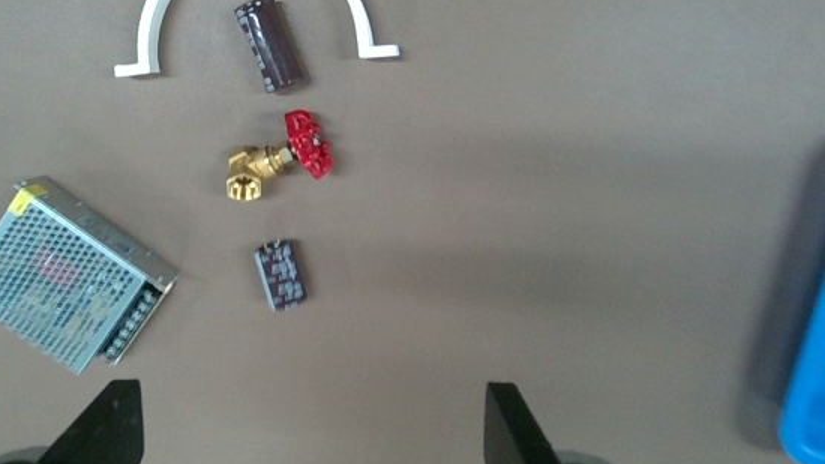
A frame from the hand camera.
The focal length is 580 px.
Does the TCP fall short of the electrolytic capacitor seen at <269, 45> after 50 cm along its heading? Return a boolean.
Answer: False
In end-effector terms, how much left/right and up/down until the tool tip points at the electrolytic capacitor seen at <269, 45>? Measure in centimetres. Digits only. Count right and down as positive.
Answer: (-4.5, -14.2)
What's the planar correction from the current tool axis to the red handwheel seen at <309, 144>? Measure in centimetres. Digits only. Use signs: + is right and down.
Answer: (-1.7, -7.5)
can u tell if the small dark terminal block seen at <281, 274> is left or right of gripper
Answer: left
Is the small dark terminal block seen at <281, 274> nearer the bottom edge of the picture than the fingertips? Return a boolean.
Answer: False
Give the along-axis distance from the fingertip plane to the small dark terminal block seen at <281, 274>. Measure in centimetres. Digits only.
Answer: 26.6
